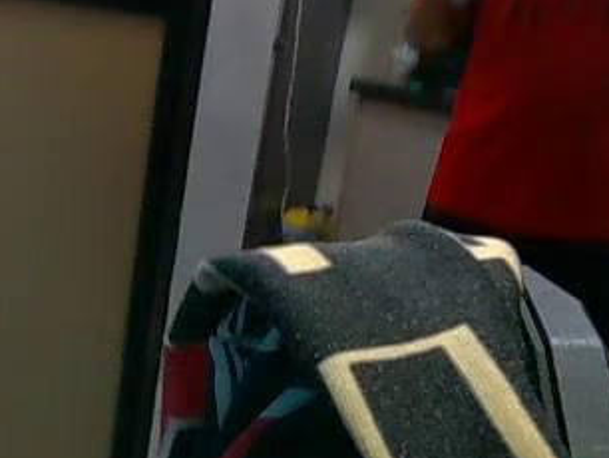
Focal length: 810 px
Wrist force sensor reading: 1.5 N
580 millimeters — is the point at 196,172 closer than that to the camera? no
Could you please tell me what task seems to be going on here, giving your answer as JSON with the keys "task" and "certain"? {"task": "possibly handling or folding fabric", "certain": false}
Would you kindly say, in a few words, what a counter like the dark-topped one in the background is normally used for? Putting things on or working at
Distance of the garment seen at 381,421 from the lens? No need to be exact. 69 millimeters
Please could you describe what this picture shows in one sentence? A dark grey cloth with cream rectangular patterns is draped over other fabric in the foreground, while a person in a red top stands behind it near a dark-topped counter.
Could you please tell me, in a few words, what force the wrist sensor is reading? 1.5 N
